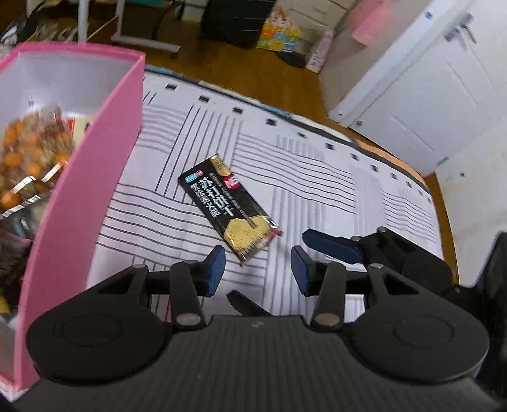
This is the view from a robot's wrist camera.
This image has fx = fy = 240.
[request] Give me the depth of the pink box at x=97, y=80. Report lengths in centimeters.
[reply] Around 20.1 cm.
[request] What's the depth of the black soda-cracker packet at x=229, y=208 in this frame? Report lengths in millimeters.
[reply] Around 249 mm.
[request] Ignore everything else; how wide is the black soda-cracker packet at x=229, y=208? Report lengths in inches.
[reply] Around 2.1 in.
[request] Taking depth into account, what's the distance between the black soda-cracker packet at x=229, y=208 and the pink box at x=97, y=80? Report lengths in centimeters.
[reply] Around 21.5 cm.
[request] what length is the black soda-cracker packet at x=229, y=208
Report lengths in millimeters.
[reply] Around 116 mm.
